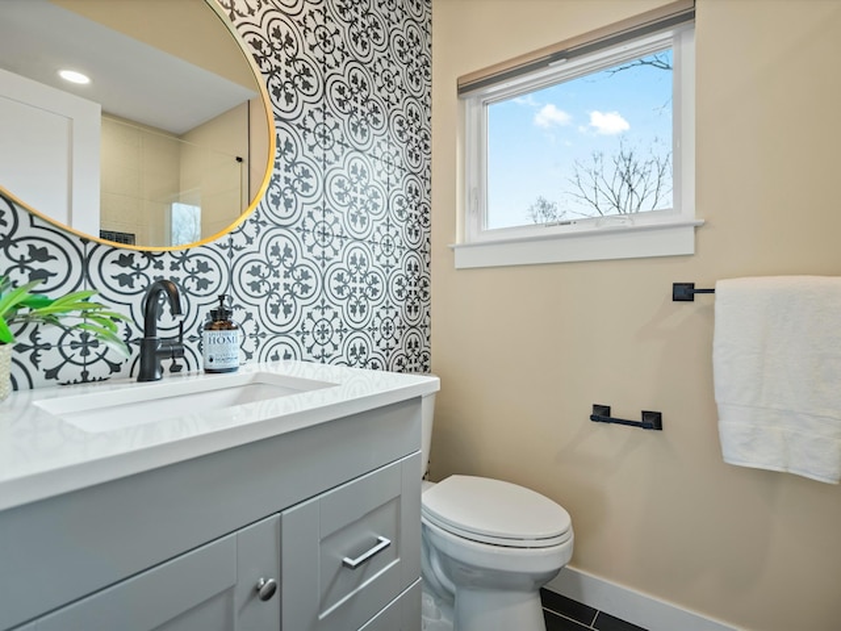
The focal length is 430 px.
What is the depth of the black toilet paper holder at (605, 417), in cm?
139.6
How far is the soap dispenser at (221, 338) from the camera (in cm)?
103.8
